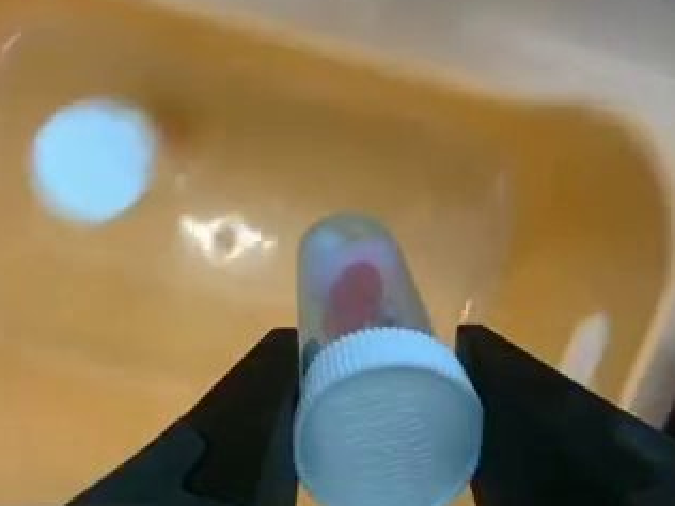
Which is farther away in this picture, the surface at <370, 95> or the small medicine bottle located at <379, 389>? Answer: The surface at <370, 95>.
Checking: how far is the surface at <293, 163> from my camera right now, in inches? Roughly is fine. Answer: I'd say 9 in.
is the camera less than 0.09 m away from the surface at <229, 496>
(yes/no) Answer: yes
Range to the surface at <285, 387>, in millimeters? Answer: About 84 mm from the camera.
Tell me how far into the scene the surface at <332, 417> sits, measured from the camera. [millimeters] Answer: About 89 mm from the camera.
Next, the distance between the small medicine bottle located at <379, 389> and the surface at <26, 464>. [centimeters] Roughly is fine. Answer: approx 16 cm
